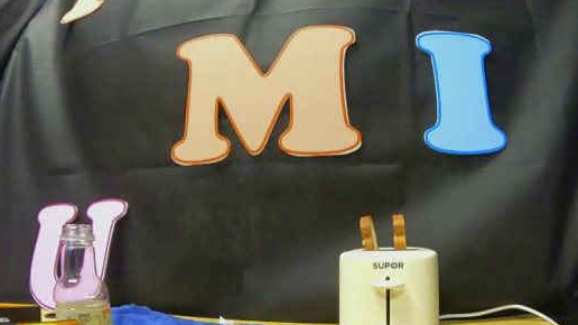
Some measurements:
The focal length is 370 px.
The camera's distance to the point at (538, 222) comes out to 54 centimetres.
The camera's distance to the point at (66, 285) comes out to 30 centimetres.
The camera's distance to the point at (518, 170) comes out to 58 centimetres.
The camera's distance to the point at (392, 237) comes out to 64 centimetres.
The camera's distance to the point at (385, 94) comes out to 71 centimetres.
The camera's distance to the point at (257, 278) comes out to 71 centimetres.
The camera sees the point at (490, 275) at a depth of 55 centimetres.
